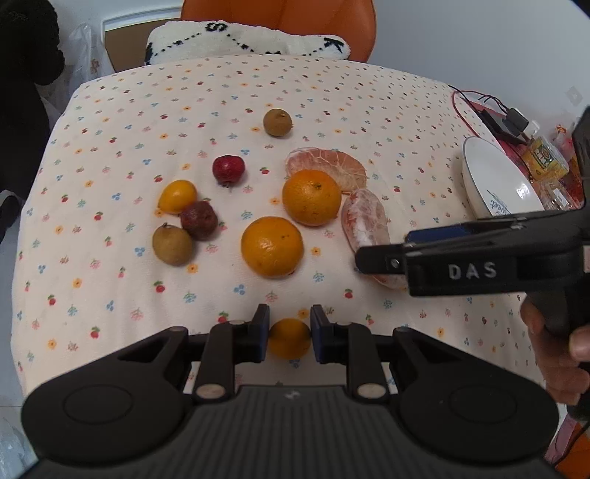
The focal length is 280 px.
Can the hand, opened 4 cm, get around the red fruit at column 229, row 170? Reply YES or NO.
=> YES
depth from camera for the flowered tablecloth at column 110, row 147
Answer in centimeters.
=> 19.9
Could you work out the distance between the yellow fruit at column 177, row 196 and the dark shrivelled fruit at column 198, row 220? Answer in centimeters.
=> 2.6
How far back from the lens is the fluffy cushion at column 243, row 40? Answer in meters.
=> 0.476
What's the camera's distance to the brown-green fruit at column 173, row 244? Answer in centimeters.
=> 15.5
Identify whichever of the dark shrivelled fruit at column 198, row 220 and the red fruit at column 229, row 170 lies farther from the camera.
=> red fruit
